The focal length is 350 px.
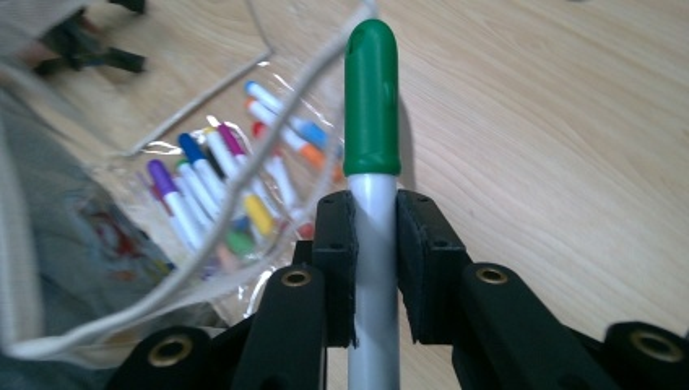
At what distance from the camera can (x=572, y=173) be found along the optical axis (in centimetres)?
32.6

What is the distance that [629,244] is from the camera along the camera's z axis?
0.983 ft

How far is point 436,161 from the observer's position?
344 mm

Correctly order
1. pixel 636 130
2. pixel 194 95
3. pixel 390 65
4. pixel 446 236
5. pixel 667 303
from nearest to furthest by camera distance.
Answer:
pixel 446 236, pixel 390 65, pixel 667 303, pixel 636 130, pixel 194 95

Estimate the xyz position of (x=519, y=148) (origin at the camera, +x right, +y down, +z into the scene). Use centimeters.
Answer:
(16.9, -4.5, 34.0)

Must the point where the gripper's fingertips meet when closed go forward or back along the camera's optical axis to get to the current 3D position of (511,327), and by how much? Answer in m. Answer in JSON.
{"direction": "back", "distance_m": 0.055}

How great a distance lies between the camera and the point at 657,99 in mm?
341

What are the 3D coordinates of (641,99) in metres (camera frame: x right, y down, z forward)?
(0.291, -0.093, 0.343)

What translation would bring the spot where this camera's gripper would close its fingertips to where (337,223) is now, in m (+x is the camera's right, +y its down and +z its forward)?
(-0.011, 0.001, -0.024)

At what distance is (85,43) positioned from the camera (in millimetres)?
379

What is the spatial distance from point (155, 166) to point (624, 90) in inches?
18.68

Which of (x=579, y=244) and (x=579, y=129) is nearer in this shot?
(x=579, y=244)

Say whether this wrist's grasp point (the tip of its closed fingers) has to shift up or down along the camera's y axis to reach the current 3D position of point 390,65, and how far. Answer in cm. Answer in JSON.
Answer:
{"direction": "up", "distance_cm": 5.0}

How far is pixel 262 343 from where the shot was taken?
0.06 m

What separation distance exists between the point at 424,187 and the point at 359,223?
0.795ft

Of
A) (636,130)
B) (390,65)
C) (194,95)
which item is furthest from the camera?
(194,95)

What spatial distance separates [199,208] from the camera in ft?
1.12

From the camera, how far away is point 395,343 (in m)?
0.09

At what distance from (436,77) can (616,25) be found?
20.0cm

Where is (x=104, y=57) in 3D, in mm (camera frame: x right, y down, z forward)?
(-264, -152, 387)

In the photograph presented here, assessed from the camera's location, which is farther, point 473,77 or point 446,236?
point 473,77

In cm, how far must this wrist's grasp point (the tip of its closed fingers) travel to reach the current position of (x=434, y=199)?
23.3

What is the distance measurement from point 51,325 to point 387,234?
363 millimetres

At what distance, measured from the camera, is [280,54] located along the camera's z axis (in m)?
0.41

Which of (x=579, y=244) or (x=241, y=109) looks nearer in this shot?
(x=579, y=244)

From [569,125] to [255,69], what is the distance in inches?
13.25

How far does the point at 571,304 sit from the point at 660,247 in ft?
0.30
